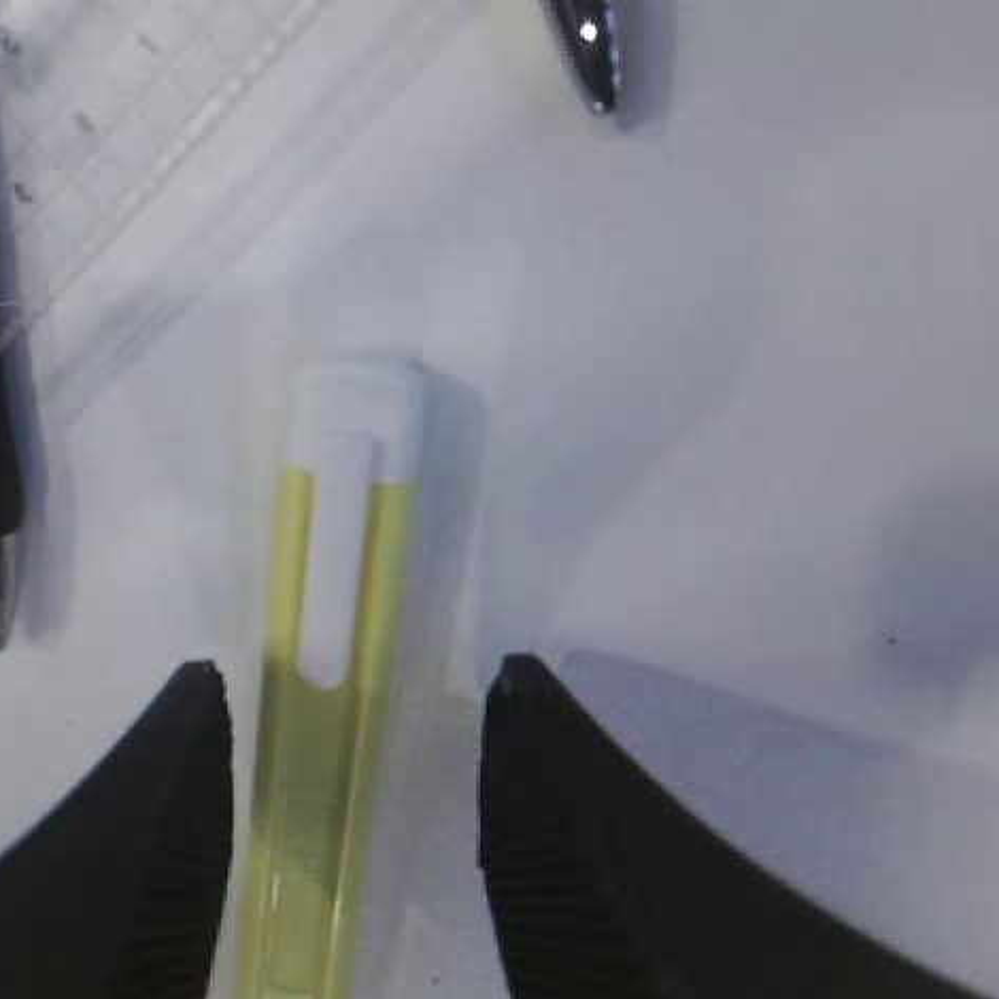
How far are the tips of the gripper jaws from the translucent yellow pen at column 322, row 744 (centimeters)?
0.8

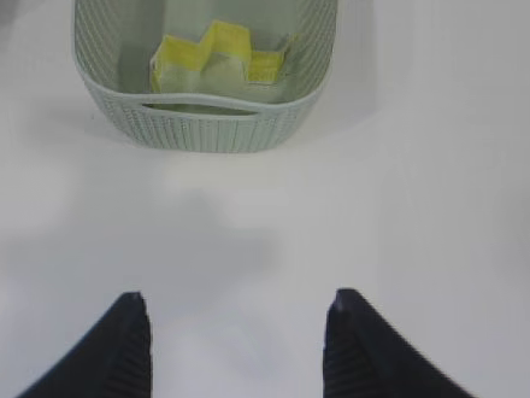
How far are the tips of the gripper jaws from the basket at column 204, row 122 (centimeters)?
22.9

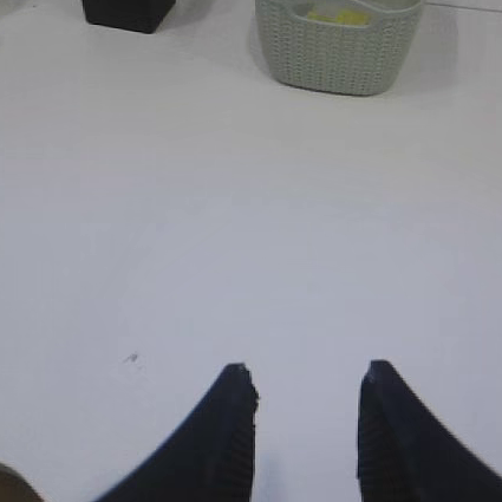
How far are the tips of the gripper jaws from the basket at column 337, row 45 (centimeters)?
43.8

